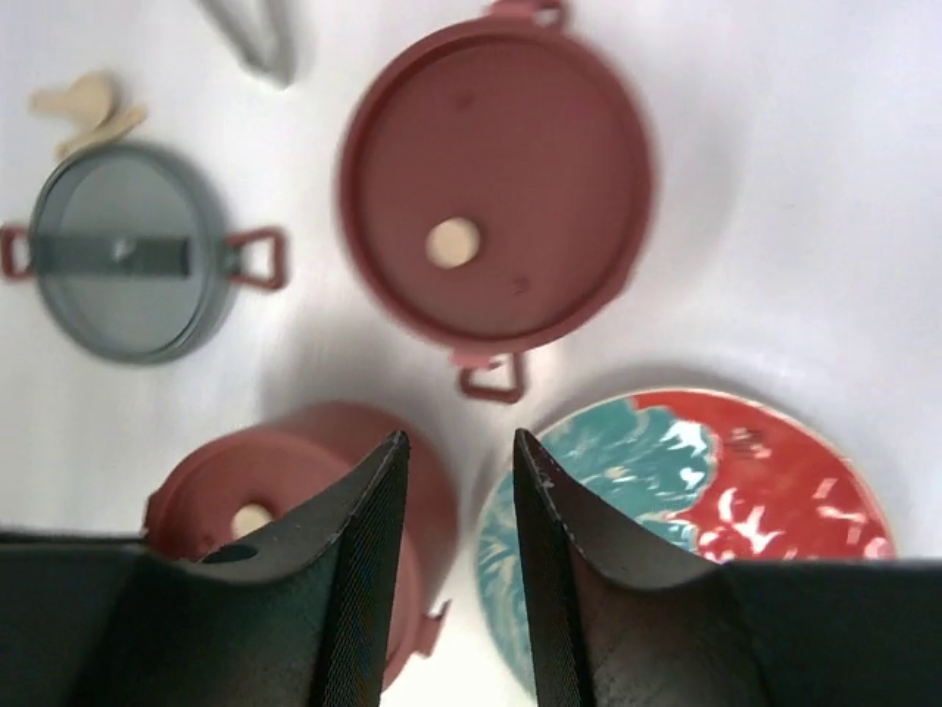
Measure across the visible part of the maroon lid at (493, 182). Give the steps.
Real span ≈ 14.1 cm
Endpoints: (422, 39), (568, 331)
Span in pixels = √((568 − 422)² + (331 − 39)²) = 326 px
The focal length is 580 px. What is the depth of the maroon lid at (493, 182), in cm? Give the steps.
Distance from the camera = focal length × real span ÷ span in pixels = 580 × 14.1 ÷ 326 = 25.1 cm
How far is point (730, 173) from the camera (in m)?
0.294
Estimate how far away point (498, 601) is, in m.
0.332
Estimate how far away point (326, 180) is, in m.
0.343
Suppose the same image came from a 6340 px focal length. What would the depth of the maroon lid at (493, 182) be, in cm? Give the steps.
Distance from the camera = focal length × real span ÷ span in pixels = 6340 × 14.1 ÷ 326 = 274.2 cm
